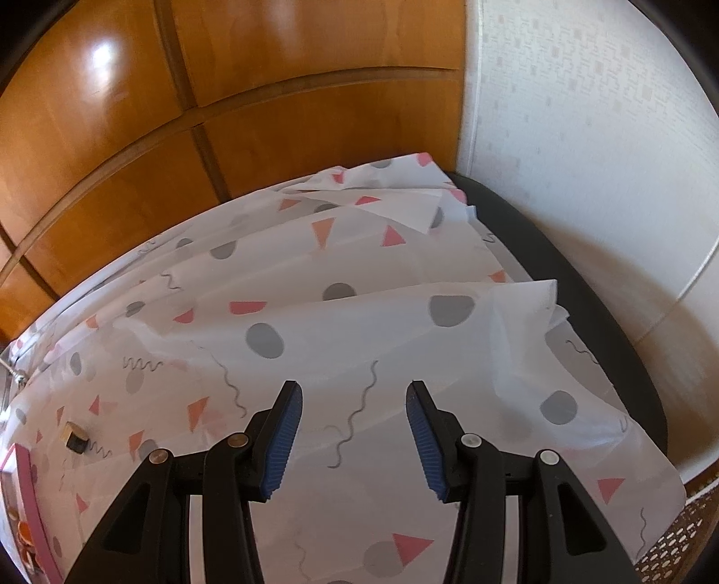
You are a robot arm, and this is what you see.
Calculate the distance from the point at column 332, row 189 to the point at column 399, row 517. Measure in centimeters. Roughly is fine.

34 cm

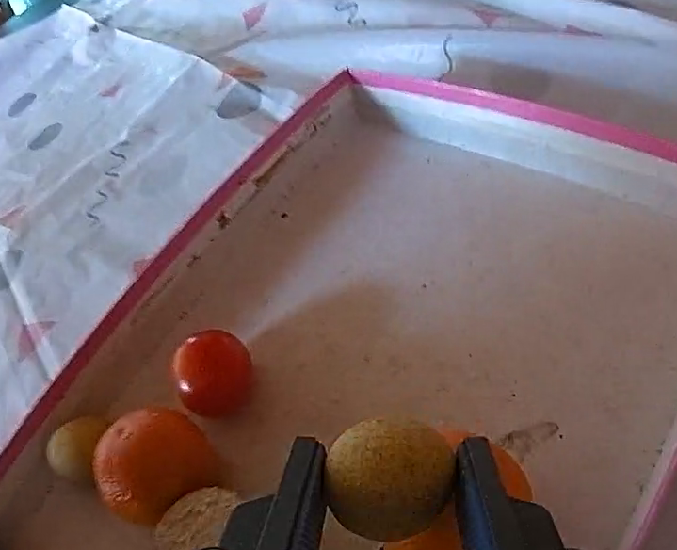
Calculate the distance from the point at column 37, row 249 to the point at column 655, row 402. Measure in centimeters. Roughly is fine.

32 cm

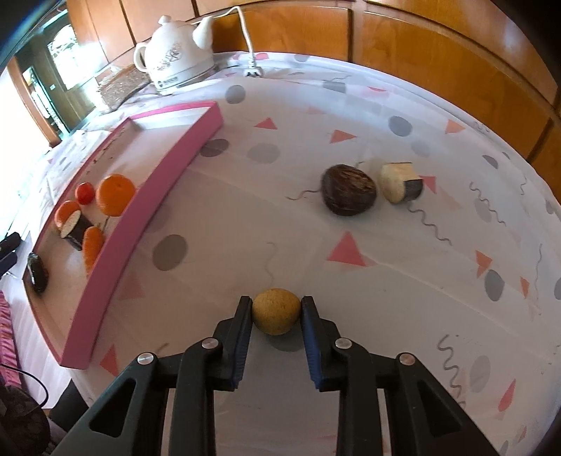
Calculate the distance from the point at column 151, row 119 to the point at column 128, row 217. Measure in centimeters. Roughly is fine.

20 cm

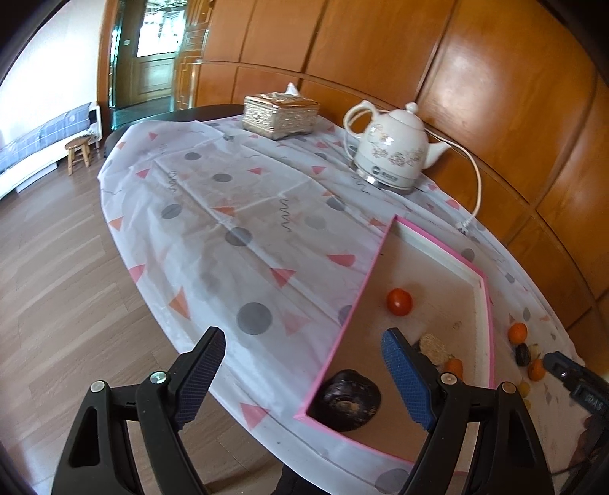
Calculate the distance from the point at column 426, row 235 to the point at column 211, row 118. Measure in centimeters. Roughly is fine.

63 cm

